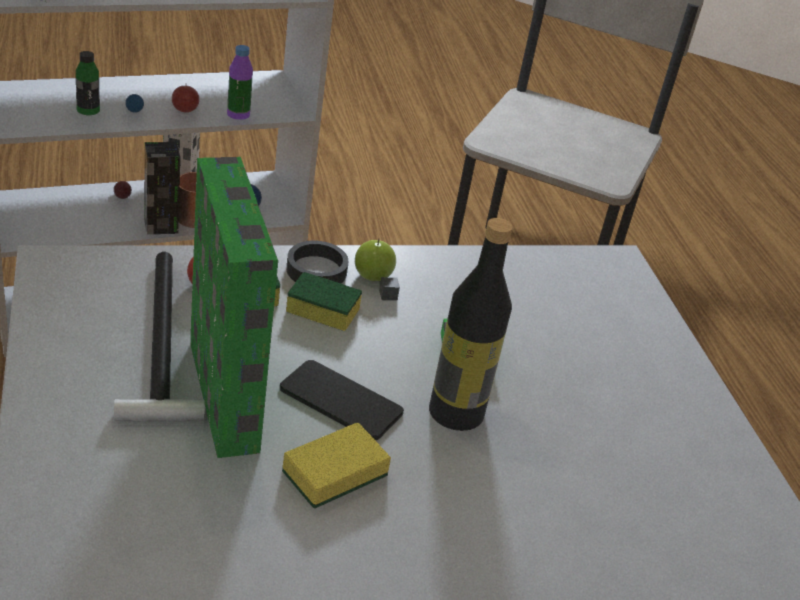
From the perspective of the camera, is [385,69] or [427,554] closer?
[427,554]

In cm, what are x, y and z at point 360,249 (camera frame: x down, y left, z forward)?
(-7.6, 6.0, 168.3)

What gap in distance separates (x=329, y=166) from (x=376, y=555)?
234.1 cm

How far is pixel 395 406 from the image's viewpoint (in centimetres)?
147.4

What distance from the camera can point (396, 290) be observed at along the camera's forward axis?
166.4 centimetres

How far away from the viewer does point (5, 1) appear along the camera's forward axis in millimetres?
2126

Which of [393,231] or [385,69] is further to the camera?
[385,69]

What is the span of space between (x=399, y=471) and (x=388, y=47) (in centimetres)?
312.1

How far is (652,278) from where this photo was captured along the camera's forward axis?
5.982 ft

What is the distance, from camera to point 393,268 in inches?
66.50

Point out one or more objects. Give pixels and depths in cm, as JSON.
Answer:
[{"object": "sponge", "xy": [335, 465], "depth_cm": 133.9}, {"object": "hammer", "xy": [160, 362], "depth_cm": 145.2}]

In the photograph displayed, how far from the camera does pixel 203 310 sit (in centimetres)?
138.9

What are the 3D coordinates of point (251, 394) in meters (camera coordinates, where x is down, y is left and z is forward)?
(0.112, 0.176, 1.316)

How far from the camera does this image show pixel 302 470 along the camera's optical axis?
1.325 meters

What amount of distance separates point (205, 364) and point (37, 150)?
2169 mm

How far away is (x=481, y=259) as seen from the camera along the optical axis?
52.76 inches

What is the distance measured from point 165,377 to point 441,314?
0.438 meters
